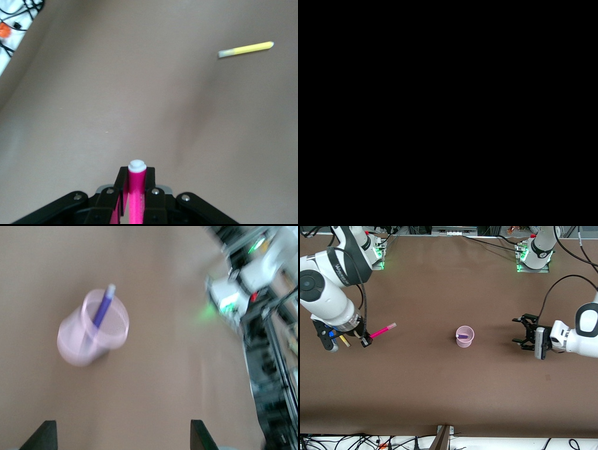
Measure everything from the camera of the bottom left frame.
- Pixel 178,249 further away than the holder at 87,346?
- Yep
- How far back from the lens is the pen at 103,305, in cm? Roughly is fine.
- Approximately 34 cm
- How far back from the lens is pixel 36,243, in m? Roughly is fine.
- Approximately 0.45 m
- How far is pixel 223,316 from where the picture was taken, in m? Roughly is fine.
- Approximately 1.01 m
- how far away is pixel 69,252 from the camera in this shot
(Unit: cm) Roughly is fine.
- Approximately 50 cm
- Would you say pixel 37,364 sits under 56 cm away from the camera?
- Yep
